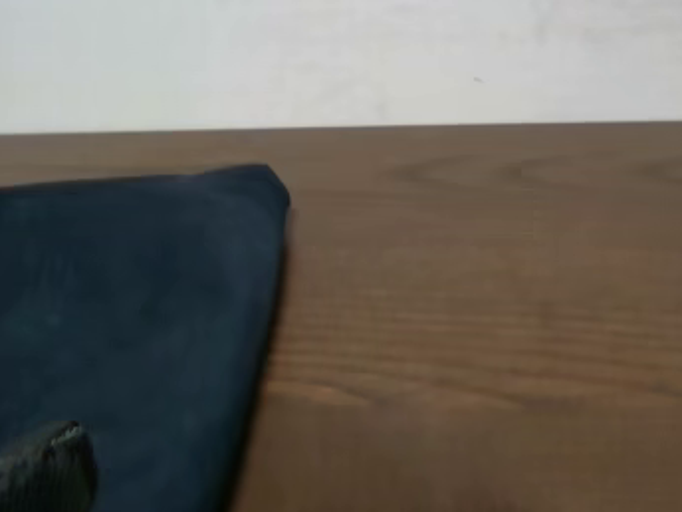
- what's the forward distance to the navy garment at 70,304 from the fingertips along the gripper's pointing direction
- Still 21.7 cm.
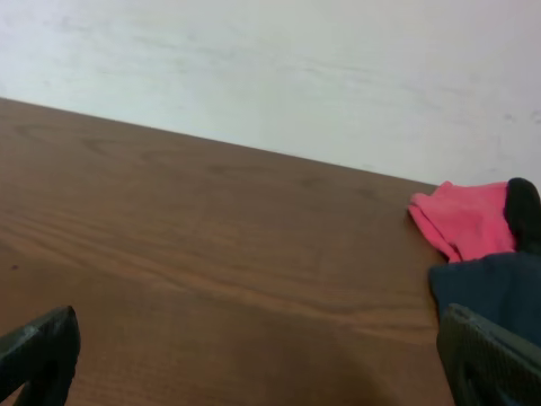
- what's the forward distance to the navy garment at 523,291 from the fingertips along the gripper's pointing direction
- Still 18.9 cm.
